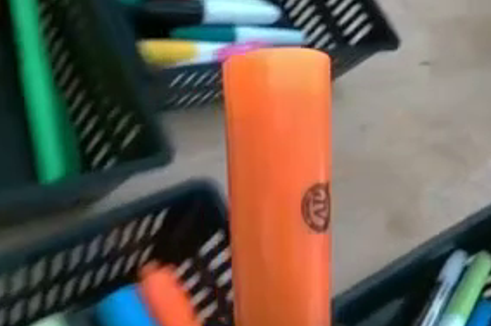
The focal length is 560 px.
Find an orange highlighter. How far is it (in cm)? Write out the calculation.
Location: (277, 78)
Edge pixels: (234, 300), (329, 299)
Size in the image = sqrt((329 - 234)^2 + (300 - 299)^2) = 95 px
True size: about 1.5 cm
Depth = focal length * true size / size in the image = 560 * 1.5 / 95 = 8.8 cm
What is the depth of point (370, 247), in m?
0.300
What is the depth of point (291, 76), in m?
0.082
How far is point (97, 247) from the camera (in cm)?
19.1
